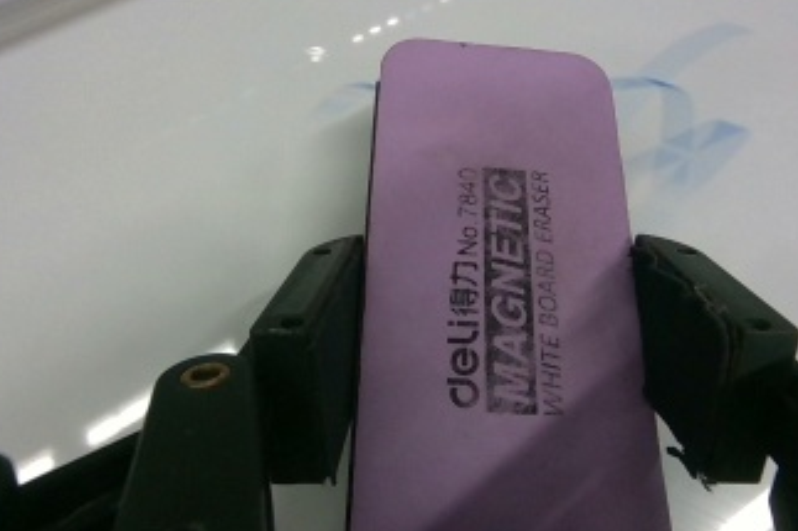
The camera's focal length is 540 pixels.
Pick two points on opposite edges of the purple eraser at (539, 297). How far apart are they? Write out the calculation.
Real span ~ 4.4 cm
Edge pixels: (366, 297), (633, 297)
Span in pixels = 633 - 366 = 267 px
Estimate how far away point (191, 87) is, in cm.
14.9
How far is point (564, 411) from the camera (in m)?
0.081
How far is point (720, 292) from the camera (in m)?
0.074
